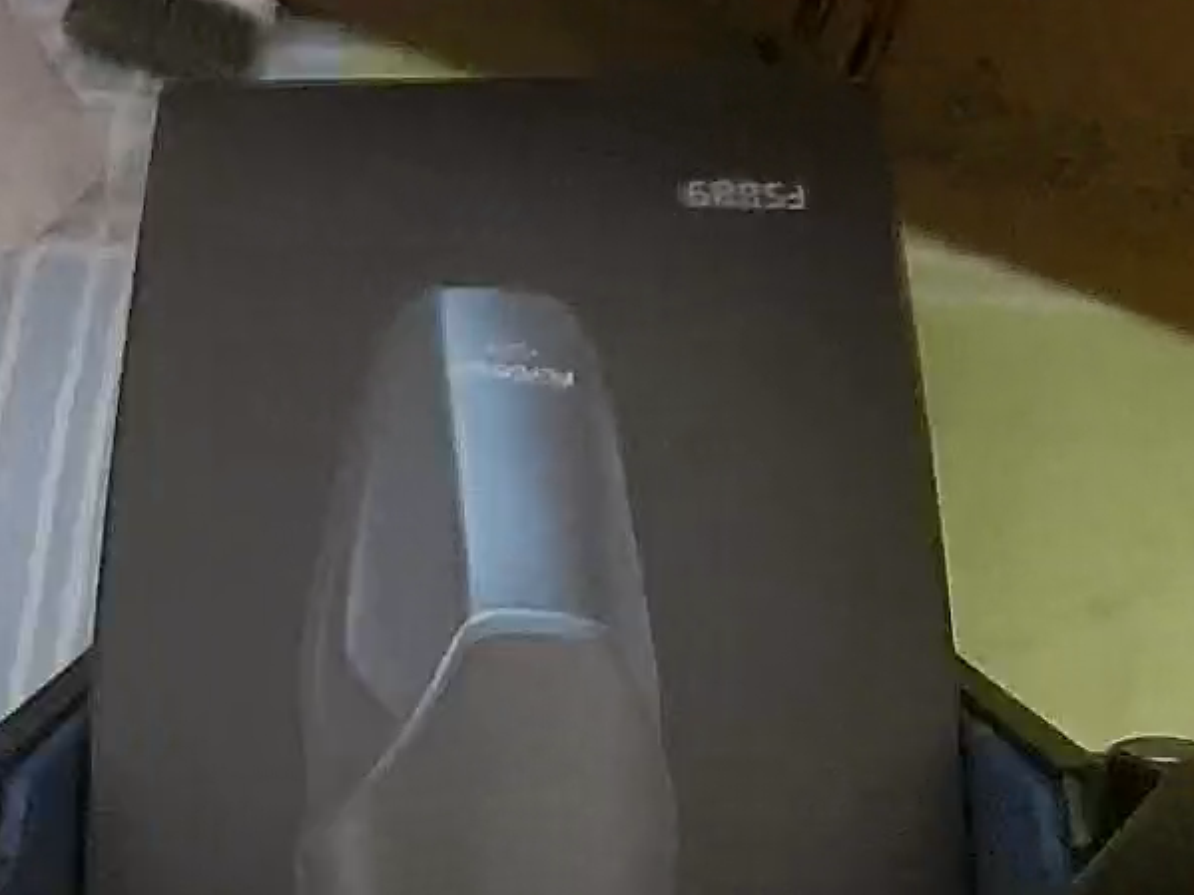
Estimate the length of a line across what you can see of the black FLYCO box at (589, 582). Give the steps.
True span ~ 7.1 cm
Opposite edges: (100, 602), (941, 569)
Apparent span = sqrt((941 - 100)**2 + (602 - 569)**2) = 842 px
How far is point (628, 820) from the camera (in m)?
0.110
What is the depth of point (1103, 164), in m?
0.175
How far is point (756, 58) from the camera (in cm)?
18.5
